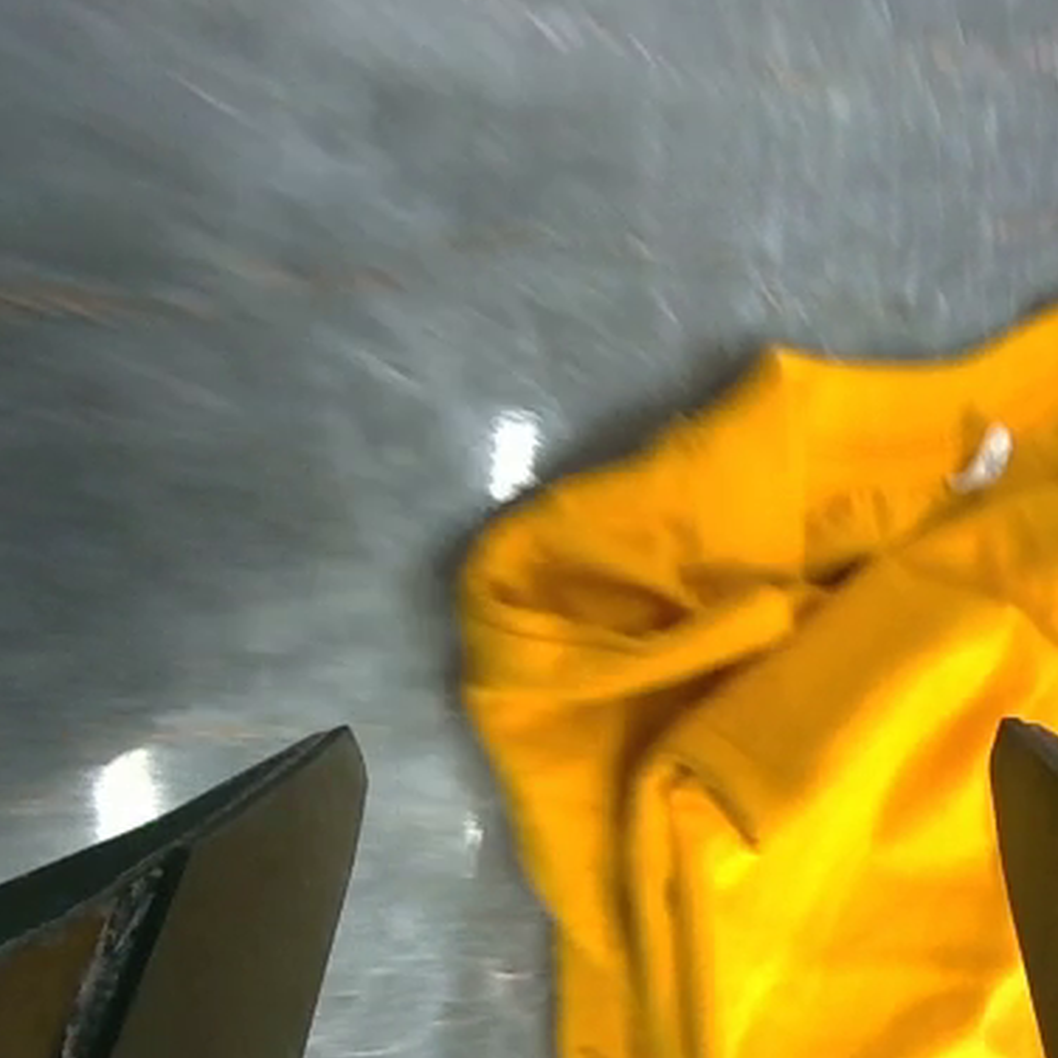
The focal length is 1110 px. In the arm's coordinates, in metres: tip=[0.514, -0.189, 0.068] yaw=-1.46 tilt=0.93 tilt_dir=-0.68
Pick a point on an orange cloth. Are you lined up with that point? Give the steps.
Orange cloth: pixel (755, 637)
Where the gripper would land, going straight down: (483, 670)
Gap right in the picture ≈ 0.050 m
Gap up in the picture ≈ -0.002 m
Picture right, in the arm's axes = (cos(yaw), sin(yaw)) = (cos(-1.46), sin(-1.46)) = (0.111, -0.994)
Picture up, in the arm's axes = (-sin(yaw), cos(yaw)) = (0.994, 0.111)
Move = gap right * picture right + gap up * picture up = 0.050 * (0.111, -0.994) + (-0.002) * (0.994, 0.111) = (0.004, -0.050) m
Goal = tip + move = (0.514, -0.189) + (0.004, -0.050) = (0.518, -0.239) m
Distance to move = sqrt(0.004^2 + (-0.050)^2) = 0.050 m
Lined up (within 0.02 m)? 0.050 >= 0.02, so no
